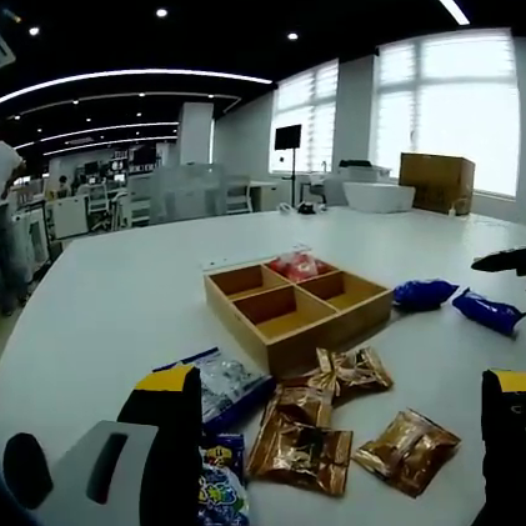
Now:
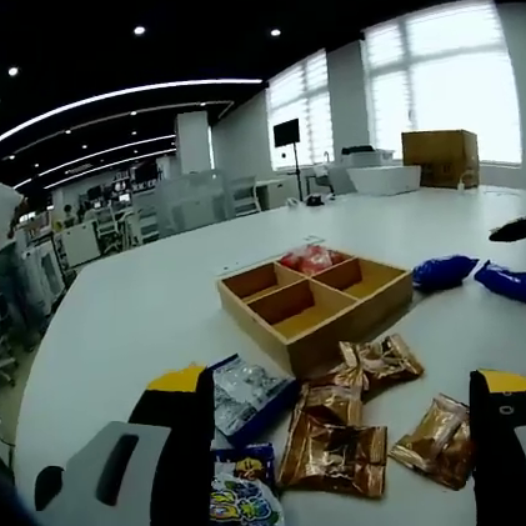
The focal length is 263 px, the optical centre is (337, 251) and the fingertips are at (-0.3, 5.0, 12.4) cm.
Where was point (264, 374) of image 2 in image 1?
[242, 369]
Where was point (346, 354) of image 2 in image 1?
[322, 360]
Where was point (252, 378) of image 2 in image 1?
[230, 372]
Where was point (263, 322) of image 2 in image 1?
[246, 321]
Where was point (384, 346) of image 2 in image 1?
[358, 357]
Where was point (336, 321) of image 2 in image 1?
[316, 328]
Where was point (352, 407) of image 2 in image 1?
[323, 410]
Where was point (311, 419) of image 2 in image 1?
[283, 416]
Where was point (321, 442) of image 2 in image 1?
[290, 439]
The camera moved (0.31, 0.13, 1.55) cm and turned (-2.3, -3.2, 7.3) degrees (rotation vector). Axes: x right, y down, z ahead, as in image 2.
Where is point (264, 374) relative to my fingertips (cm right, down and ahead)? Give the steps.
Match in image 1: (242, 369)
Lens distortion: too large to triangulate
Depth: about 21.9 cm
Right of the camera: about -6.8 cm
Down from the camera: about 11.4 cm
From the fingertips = (right, down, depth) - fingertips = (-6.8, 11.4, 21.9) - (-0.3, 5.0, 12.4) = (-6.5, 6.4, 9.5) cm
Between the fingers? no
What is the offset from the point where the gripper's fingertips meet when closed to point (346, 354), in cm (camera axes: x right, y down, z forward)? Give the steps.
Match in image 1: (322, 360)
Lens distortion: small
With the camera's turn undone = (322, 360) rotated by (2.3, 3.2, -7.3) degrees = (350, 348)
Disparity in y = 348 - 354 = -6 px, too small to triangulate
Depth: about 24.6 cm
Right of the camera: about 0.9 cm
Down from the camera: about 10.1 cm
From the fingertips = (right, down, depth) - fingertips = (0.9, 10.1, 24.6) - (-0.3, 5.0, 12.4) = (1.2, 5.1, 12.2) cm
Between the fingers? no
